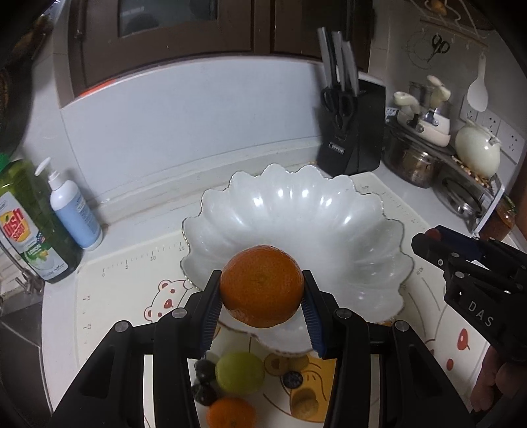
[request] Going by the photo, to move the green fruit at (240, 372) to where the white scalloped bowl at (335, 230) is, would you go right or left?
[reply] right
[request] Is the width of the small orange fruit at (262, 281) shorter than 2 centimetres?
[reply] Nope
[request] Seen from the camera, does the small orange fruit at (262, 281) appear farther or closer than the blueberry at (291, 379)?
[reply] closer
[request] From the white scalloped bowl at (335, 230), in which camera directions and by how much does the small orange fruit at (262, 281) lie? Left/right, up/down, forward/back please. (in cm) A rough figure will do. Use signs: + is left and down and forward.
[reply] 12, 2, -22
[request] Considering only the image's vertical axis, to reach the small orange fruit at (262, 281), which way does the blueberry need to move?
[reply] up
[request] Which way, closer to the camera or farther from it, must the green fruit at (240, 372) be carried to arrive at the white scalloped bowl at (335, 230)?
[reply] farther
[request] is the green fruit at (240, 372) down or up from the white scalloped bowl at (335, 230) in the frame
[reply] down
